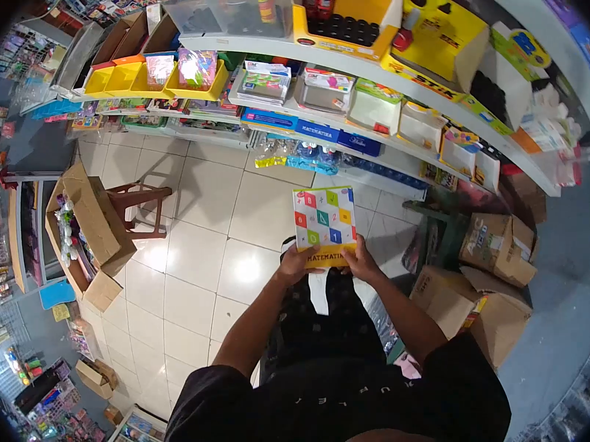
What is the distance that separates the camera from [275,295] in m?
0.503

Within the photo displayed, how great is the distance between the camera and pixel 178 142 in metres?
1.266

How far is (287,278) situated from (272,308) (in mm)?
80

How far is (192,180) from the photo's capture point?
1294 millimetres

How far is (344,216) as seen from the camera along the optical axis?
1.963 ft

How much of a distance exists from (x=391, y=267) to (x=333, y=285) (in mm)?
505

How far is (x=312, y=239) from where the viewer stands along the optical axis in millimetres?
593

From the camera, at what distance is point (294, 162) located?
104.1cm

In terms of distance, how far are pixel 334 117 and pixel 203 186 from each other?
997mm

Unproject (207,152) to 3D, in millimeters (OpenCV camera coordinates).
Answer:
(-536, -417, 1270)

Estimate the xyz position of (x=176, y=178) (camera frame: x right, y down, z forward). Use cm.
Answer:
(-75.7, -27.4, 129.4)

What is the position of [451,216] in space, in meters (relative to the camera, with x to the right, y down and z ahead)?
(0.669, -0.024, 0.807)

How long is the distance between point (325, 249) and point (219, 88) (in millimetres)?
530

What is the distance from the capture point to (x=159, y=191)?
45.65 inches

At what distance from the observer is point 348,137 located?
791 mm

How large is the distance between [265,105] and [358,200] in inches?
34.57

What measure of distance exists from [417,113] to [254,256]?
223.6cm

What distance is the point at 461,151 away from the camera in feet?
1.767
